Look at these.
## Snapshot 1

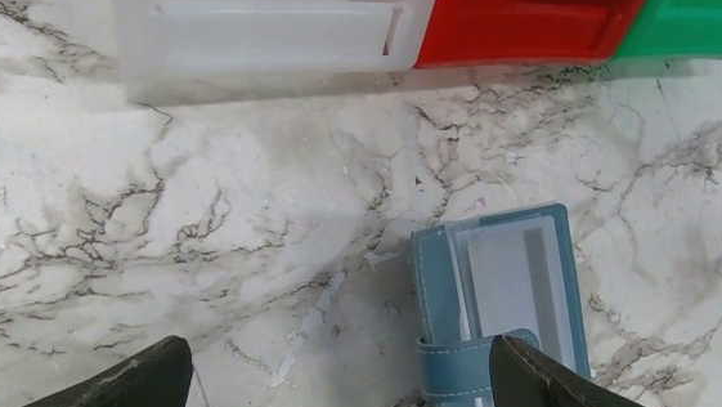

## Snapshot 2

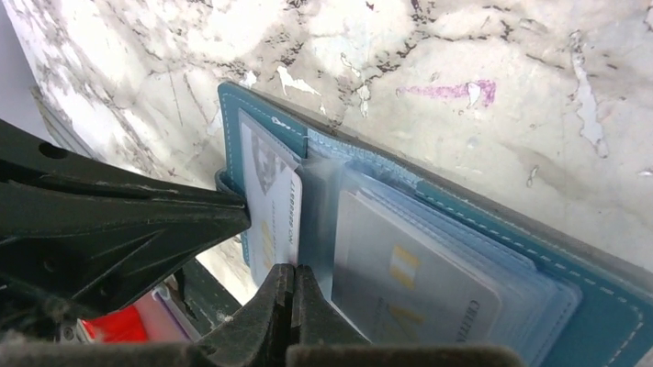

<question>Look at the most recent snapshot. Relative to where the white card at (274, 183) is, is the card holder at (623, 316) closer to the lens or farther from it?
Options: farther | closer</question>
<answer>closer</answer>
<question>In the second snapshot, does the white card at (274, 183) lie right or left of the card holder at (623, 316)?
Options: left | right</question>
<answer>left</answer>
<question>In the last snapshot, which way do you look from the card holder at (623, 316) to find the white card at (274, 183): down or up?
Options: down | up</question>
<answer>up</answer>
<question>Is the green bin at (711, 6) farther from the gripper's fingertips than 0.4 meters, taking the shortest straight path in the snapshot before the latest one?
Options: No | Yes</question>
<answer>No</answer>
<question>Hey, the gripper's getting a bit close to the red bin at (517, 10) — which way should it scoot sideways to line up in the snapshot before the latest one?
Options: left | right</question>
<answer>right</answer>
